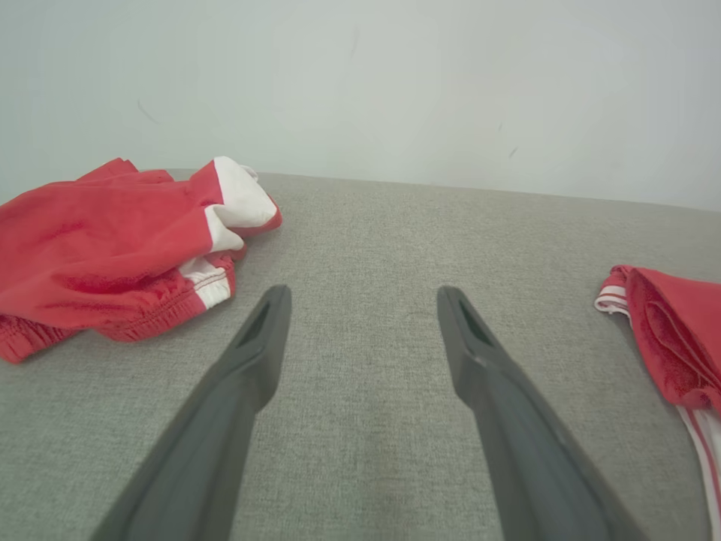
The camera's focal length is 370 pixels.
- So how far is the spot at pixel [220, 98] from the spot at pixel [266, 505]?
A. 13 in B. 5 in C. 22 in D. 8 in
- C
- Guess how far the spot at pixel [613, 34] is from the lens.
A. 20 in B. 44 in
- A
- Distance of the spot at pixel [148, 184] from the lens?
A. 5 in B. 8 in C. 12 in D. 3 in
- C
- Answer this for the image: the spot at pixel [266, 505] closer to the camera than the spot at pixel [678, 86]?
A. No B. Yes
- B
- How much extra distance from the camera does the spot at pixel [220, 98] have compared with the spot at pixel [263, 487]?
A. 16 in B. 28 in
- A
